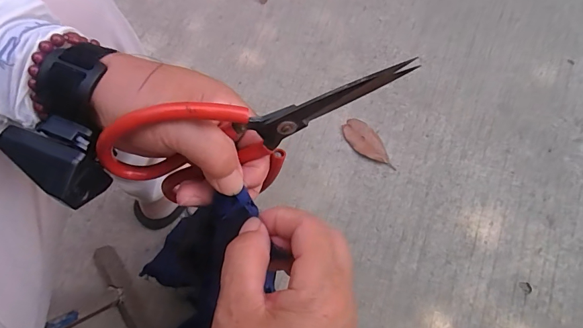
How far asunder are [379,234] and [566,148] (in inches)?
16.99

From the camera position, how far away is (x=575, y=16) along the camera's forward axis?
88.5 centimetres

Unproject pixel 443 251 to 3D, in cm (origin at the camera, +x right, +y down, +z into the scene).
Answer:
(28.9, 16.7, 71.9)

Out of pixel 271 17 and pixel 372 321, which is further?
pixel 271 17

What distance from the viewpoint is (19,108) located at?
233 millimetres

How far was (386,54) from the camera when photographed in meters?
0.854

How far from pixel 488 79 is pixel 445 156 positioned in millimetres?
211

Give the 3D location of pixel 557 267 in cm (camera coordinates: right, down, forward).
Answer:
(49.9, 19.3, 70.9)

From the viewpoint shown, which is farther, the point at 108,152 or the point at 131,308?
the point at 131,308

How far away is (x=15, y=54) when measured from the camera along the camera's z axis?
0.220m

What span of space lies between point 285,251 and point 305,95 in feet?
2.115

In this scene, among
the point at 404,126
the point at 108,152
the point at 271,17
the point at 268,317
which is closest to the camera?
the point at 268,317

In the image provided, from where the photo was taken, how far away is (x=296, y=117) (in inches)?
8.49

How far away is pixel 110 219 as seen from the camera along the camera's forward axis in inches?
29.95

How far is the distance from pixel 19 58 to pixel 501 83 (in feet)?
2.861

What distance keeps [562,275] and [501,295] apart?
12.5cm

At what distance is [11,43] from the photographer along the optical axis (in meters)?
0.223

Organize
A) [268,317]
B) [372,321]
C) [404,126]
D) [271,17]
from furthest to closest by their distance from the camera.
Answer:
[271,17] → [404,126] → [372,321] → [268,317]

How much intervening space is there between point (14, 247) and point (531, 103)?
0.920 meters

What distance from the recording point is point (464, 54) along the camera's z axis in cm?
85.3

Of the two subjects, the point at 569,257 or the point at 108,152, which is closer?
the point at 108,152

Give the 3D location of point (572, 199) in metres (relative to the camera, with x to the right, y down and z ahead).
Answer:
(0.553, 0.069, 0.744)

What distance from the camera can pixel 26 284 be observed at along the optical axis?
369 mm
